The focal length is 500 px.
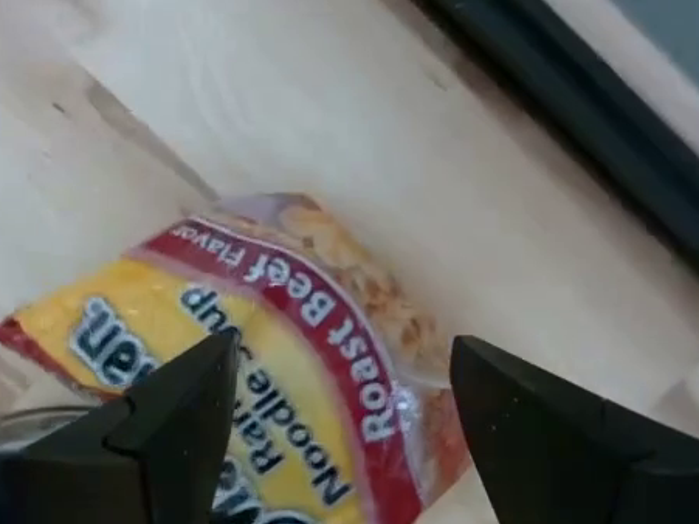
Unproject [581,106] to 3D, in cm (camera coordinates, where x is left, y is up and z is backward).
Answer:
(-7.3, 4.9, -16.7)

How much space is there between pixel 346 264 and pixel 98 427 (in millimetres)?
89

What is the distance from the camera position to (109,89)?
170 millimetres

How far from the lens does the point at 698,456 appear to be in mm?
63

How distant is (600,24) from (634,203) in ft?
0.199

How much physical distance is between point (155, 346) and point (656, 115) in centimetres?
16.2

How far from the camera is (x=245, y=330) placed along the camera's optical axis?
0.121 metres

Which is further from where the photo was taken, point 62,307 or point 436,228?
point 436,228

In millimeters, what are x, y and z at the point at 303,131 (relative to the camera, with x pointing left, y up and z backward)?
(17, 46, -175)

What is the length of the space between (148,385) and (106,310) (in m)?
0.057

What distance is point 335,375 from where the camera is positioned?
12.2 cm

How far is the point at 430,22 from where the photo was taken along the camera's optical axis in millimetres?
175

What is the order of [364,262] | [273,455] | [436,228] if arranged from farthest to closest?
[436,228]
[364,262]
[273,455]

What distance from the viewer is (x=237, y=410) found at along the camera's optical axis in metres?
0.116

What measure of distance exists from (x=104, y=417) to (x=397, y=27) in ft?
0.516

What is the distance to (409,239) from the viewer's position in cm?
18.0

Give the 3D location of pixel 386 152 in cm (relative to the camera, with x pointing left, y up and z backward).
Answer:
(-1.2, 3.8, -17.7)

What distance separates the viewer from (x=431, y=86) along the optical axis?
0.176m

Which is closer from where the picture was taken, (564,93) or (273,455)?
(273,455)

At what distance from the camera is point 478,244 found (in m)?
0.182

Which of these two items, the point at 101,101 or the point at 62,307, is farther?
the point at 101,101

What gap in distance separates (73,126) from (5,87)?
0.093ft

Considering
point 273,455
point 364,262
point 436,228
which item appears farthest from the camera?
point 436,228
